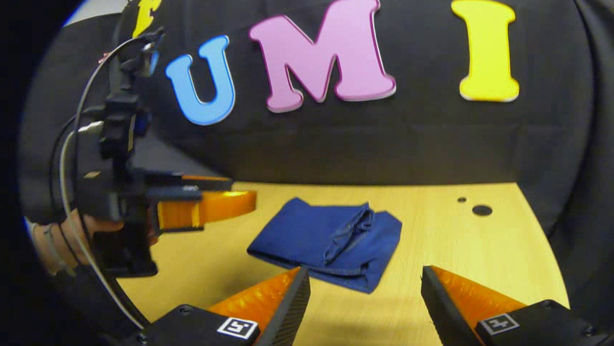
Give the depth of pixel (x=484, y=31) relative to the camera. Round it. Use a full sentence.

Pixel (x=484, y=31) lies at roughly 0.30 meters from the camera.

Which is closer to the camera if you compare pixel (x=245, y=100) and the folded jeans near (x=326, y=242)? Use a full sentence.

Comparing how far pixel (x=245, y=100) and the folded jeans near (x=326, y=242) are from the camera, the nearer is the folded jeans near (x=326, y=242).

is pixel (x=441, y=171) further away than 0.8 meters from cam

No

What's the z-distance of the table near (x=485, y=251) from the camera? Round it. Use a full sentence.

Looking through the camera, the table near (x=485, y=251) is about 0.33 meters away.

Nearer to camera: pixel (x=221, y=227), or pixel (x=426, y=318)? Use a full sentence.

In the depth comparison of pixel (x=221, y=227) and pixel (x=426, y=318), the closer one is pixel (x=426, y=318).

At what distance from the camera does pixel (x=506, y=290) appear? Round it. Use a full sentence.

The distance between the lens and pixel (x=506, y=290) is 0.23 meters.

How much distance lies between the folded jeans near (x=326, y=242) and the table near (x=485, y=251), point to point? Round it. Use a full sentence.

From the folded jeans near (x=326, y=242) to the table near (x=485, y=251) it is 0.34 meters.

